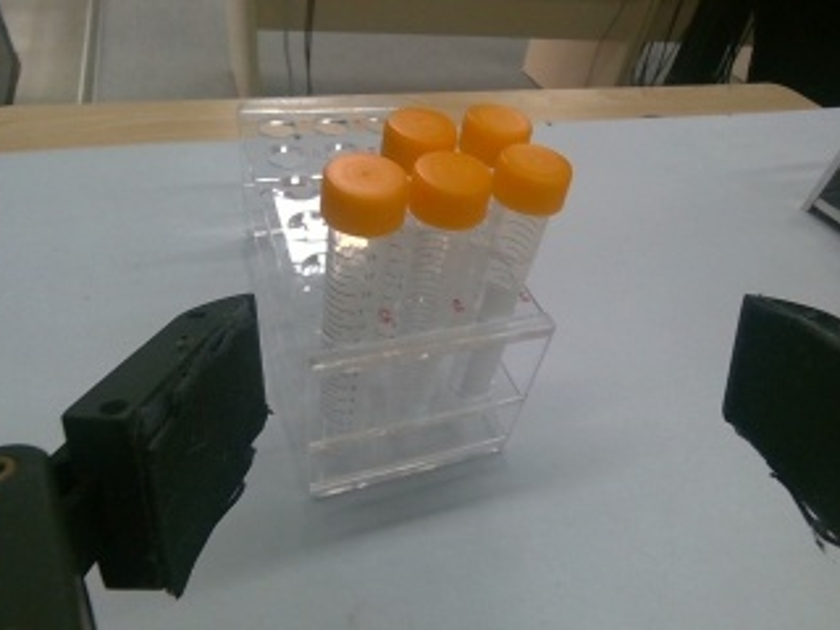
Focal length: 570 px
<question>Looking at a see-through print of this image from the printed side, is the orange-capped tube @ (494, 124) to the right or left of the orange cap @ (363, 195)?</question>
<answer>Right.</answer>
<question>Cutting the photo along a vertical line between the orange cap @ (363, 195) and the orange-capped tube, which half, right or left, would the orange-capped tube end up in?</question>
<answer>Right.</answer>
